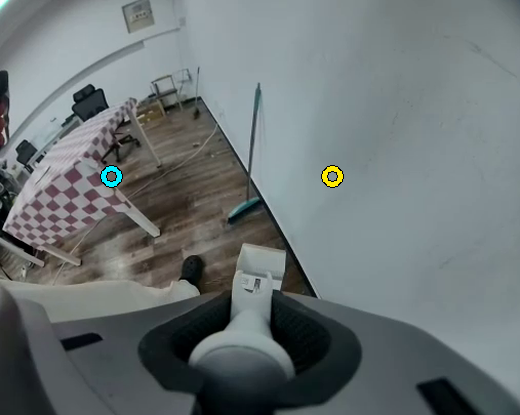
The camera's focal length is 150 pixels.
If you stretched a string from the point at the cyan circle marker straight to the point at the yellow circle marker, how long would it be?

about 232.3 centimetres

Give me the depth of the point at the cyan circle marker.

about 145.9 centimetres

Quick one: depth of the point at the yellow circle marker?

about 40.1 centimetres

